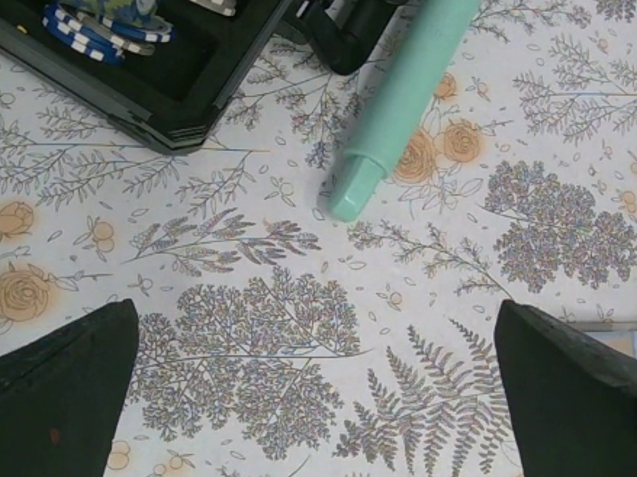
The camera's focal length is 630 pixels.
| sensor-to-spot at pixel (401, 184) distance | 15.6 inches |
| sensor-to-spot at pixel (218, 377) distance | 13.6 inches |
| sensor-to-spot at pixel (605, 281) distance | 17.1 inches |
| sensor-to-spot at pixel (431, 67) distance | 14.9 inches |
| sensor-to-spot at pixel (382, 353) distance | 14.8 inches |
